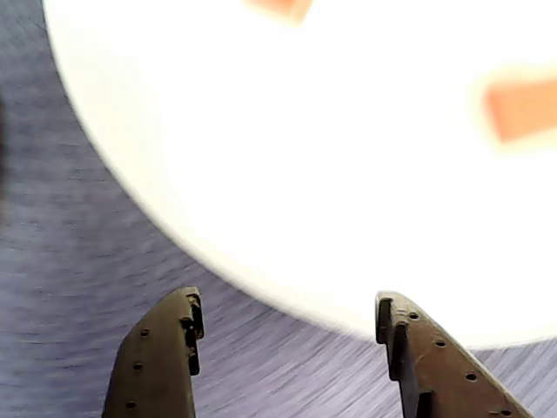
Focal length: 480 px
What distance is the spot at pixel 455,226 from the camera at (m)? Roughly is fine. Estimated at 0.17 meters.
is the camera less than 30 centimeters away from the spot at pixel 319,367 yes
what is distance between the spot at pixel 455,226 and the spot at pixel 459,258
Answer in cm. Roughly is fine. Close to 1 centimeter.
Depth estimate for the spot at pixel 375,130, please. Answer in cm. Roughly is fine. Around 17 centimeters.
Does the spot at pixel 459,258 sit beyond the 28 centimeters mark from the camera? no
